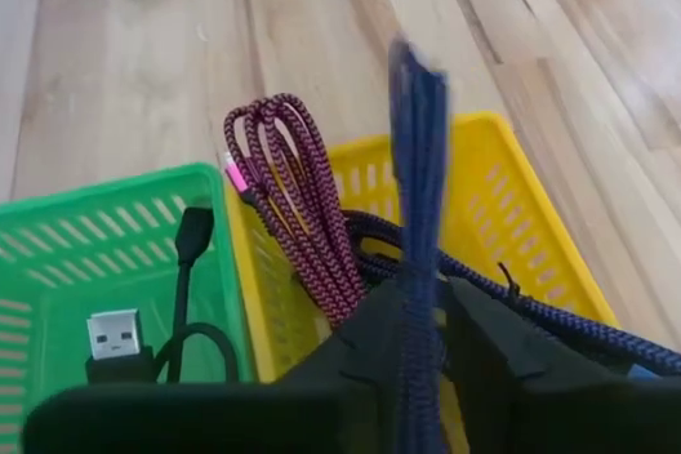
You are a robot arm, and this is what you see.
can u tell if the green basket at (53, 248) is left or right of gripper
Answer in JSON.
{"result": "left"}
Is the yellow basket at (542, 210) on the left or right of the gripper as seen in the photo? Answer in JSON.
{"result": "right"}
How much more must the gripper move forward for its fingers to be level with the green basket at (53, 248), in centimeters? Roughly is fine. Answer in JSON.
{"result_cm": 6}
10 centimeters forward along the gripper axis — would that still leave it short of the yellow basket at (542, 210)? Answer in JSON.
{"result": false}
